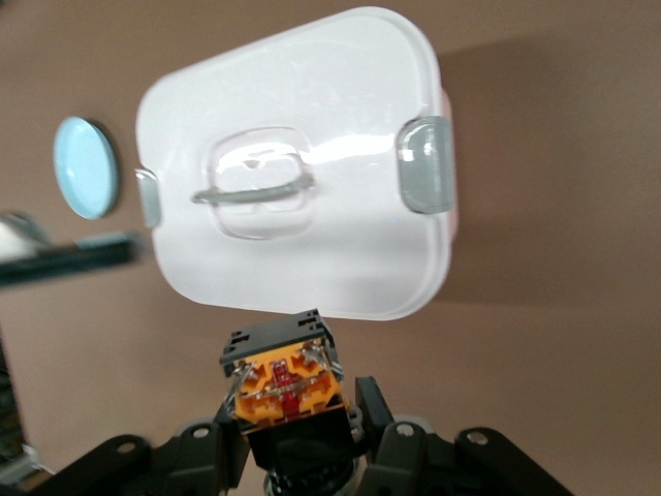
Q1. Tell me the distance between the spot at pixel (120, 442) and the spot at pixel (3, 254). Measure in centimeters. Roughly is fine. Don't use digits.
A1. thirteen centimetres

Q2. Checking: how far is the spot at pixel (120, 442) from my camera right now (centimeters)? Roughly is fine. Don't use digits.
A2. eleven centimetres

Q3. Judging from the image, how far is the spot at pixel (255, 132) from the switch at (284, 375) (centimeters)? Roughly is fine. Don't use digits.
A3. twenty-seven centimetres

